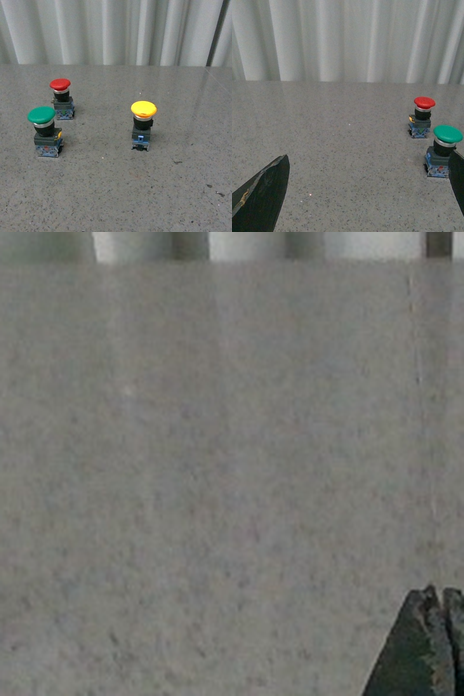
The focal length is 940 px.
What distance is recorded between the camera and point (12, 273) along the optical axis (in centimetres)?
65.8

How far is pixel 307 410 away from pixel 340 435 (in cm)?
3.1

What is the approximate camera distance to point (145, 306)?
1.965 ft

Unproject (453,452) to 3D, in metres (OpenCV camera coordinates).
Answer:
(0.103, -0.006, 0.430)

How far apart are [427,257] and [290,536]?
370mm

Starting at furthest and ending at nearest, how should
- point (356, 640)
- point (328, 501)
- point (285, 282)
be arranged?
1. point (285, 282)
2. point (328, 501)
3. point (356, 640)

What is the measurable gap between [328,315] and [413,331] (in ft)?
0.18

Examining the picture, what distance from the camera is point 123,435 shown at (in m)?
0.46

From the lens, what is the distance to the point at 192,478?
429mm

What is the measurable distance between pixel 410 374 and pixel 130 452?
6.21 inches

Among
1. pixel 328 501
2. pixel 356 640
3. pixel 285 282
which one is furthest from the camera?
pixel 285 282

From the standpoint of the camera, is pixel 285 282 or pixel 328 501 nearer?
pixel 328 501

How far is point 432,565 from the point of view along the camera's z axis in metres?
0.36

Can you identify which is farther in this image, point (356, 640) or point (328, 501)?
point (328, 501)

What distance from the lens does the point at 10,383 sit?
1.703 ft

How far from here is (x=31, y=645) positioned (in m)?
0.34

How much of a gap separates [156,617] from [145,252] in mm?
408

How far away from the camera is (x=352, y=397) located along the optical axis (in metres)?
0.48

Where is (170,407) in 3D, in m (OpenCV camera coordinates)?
(-0.031, -0.029, 0.487)

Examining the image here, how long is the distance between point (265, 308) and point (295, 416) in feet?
0.45

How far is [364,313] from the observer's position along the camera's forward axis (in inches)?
22.39

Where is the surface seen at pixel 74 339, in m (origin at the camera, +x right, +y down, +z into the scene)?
(-0.092, -0.075, 0.565)
